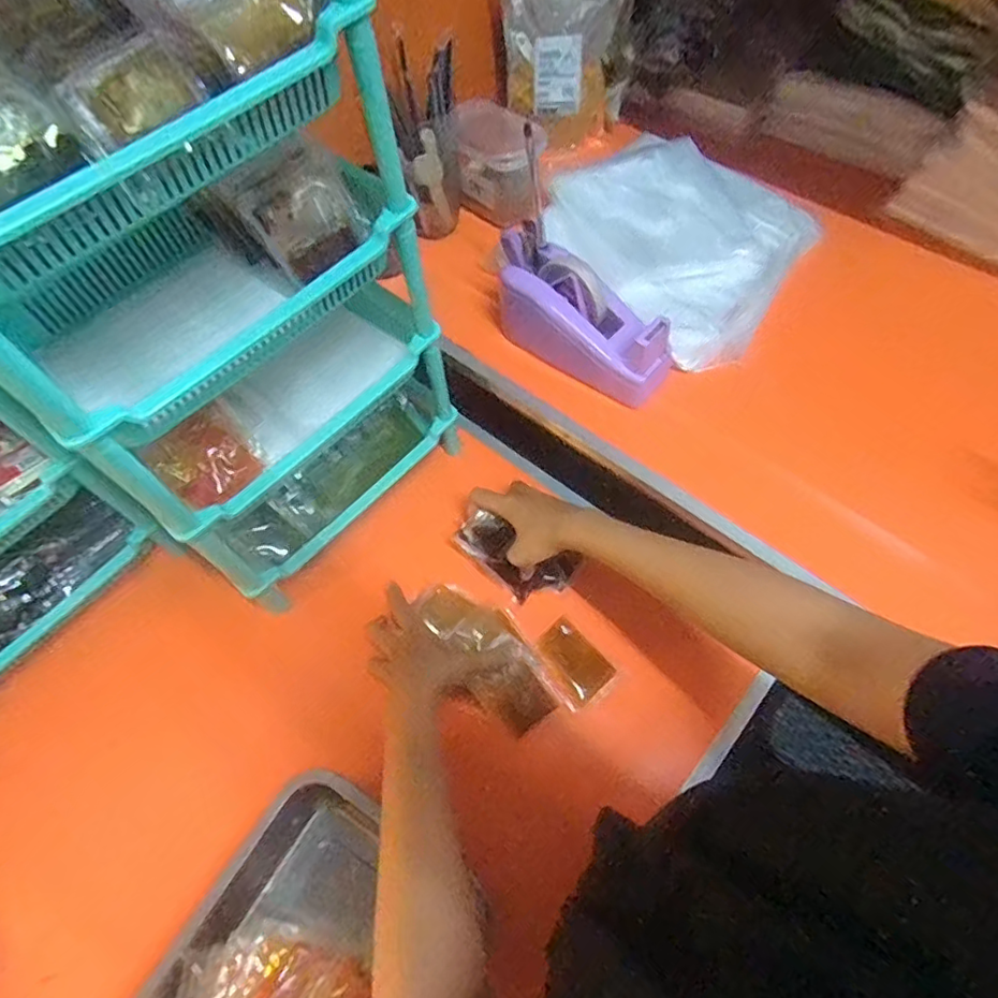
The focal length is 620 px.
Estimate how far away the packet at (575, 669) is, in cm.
62.5
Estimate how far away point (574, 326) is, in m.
0.631
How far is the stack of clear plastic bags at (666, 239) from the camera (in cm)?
76.5
